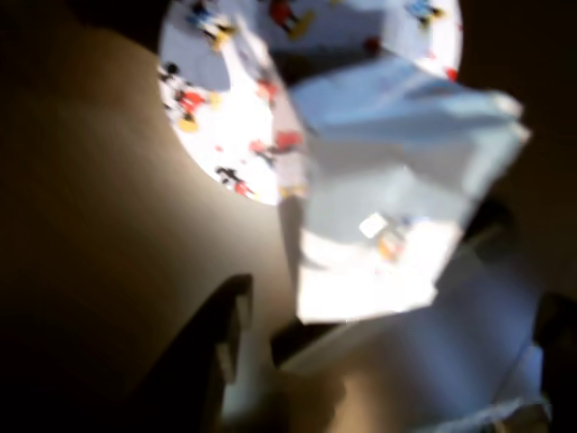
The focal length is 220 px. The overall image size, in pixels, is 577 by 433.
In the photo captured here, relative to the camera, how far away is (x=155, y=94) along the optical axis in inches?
4.73

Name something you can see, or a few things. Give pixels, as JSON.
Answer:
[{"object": "box", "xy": [397, 180]}, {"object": "disc", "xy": [230, 107]}]
